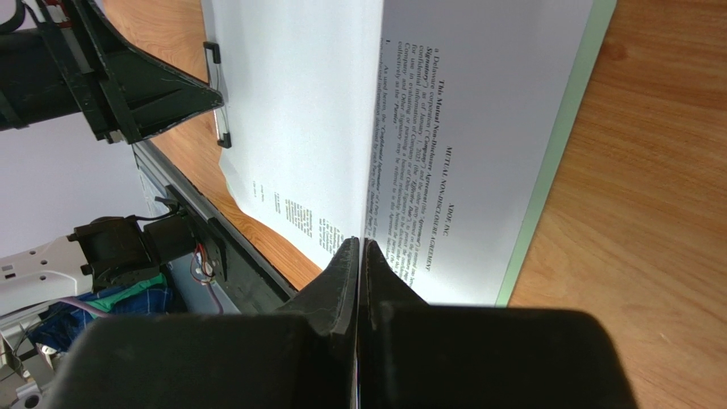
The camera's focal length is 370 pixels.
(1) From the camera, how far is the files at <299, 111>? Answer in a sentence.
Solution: The camera is separated from the files at <299, 111> by 255 millimetres.
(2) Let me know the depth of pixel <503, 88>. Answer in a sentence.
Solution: Pixel <503, 88> sits 145 millimetres from the camera.
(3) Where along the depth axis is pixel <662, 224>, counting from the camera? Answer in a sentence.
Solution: The depth of pixel <662, 224> is 122 millimetres.
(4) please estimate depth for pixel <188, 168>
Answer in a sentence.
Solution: The picture puts pixel <188, 168> at a depth of 511 millimetres.
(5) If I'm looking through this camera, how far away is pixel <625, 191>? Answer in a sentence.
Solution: The estimated depth of pixel <625, 191> from the camera is 127 millimetres.
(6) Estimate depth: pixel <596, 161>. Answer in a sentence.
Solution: From the lens, pixel <596, 161> is about 130 millimetres away.
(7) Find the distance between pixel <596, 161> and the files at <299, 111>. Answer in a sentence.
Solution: Taking depth into account, pixel <596, 161> and the files at <299, 111> are 184 millimetres apart.
